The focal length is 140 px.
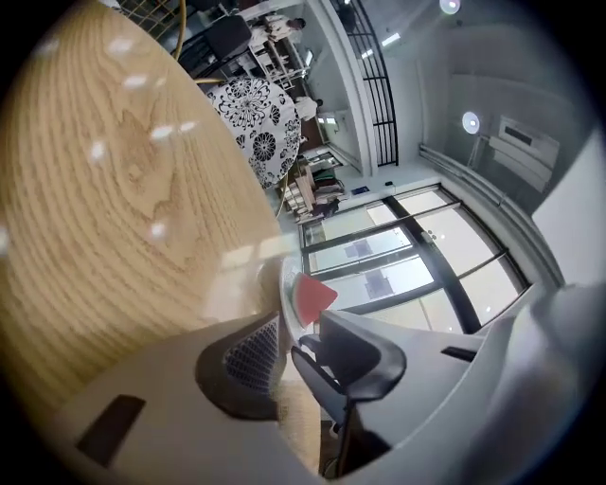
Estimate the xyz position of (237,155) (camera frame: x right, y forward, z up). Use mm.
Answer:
(-81, 158, 111)

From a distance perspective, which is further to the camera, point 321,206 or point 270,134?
point 321,206

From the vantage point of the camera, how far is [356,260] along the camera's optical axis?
8.563ft

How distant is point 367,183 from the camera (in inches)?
135.66

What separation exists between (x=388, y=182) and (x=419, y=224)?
4.542 feet

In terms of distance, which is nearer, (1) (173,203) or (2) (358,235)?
(1) (173,203)

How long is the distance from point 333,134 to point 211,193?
618.6cm

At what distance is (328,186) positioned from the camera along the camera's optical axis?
323.9 cm

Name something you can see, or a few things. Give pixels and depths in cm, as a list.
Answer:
- watermelon [311, 296]: 18.2 cm

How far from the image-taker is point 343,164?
4496 millimetres

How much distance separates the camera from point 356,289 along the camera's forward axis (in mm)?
2258

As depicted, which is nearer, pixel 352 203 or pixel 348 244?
pixel 348 244

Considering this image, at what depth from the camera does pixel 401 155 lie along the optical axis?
3.40 m

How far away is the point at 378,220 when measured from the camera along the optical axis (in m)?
3.02

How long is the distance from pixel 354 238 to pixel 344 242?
0.813 ft

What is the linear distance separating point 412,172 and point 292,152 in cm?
438.5

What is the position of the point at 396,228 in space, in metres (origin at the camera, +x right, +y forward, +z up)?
(2.015, 2.672, 0.286)

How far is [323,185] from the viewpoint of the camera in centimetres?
329.4
